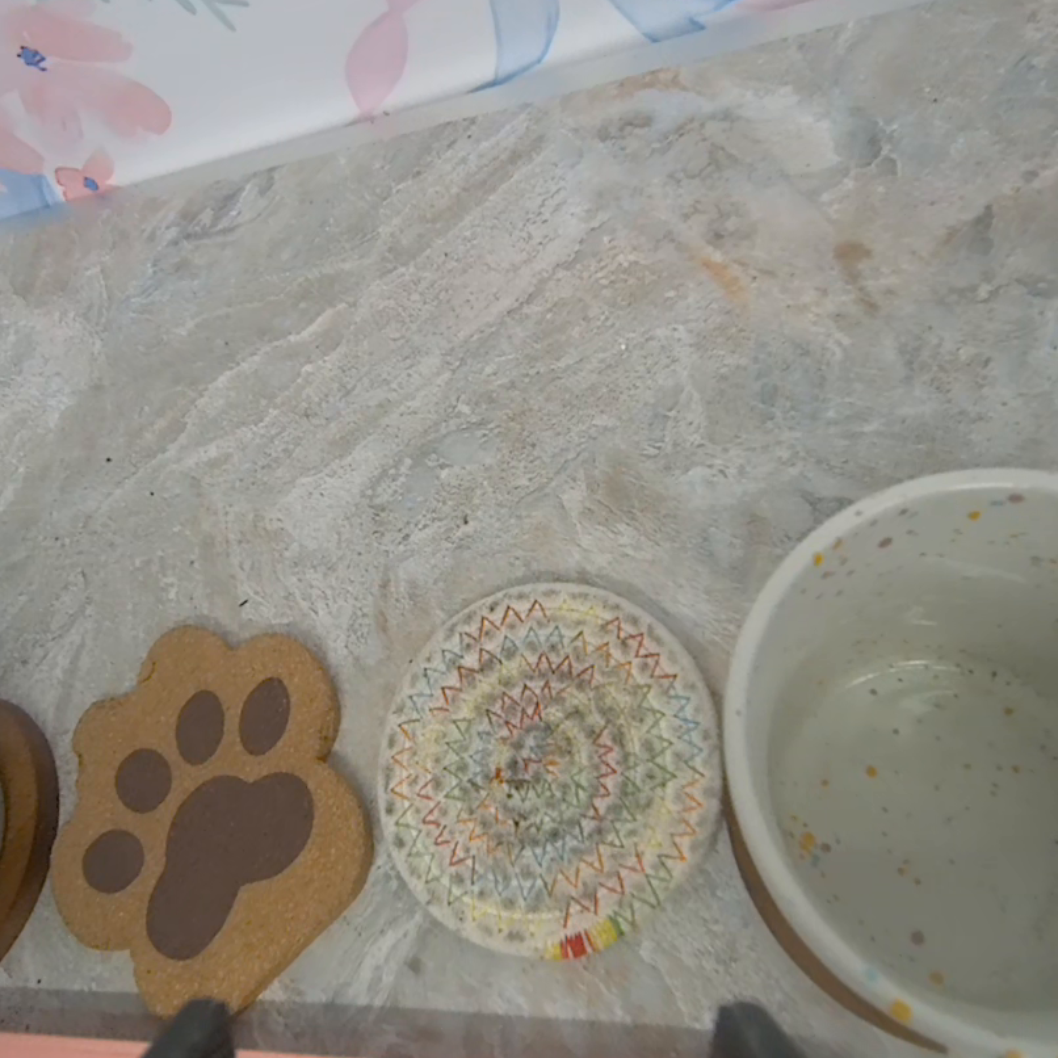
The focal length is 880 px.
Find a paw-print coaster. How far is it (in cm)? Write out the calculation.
Position in the image: (215, 811)
Edge pixels: (84, 942), (334, 691)
Size in pixels = √((334 - 84)² + (942 - 691)²) = 354 px
True size ≈ 11.3 cm
Depth = focal length · true size / size in pixels = 880 · 11.3 / 354 = 28.1 cm
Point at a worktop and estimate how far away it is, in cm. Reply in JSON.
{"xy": [1049, 168], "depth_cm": 28.9}
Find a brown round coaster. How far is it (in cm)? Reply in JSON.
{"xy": [12, 798], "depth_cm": 32.1}
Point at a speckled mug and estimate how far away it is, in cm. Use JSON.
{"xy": [1049, 768], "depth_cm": 21.3}
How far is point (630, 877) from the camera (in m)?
0.247
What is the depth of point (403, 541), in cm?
32.0
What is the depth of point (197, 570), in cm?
34.6
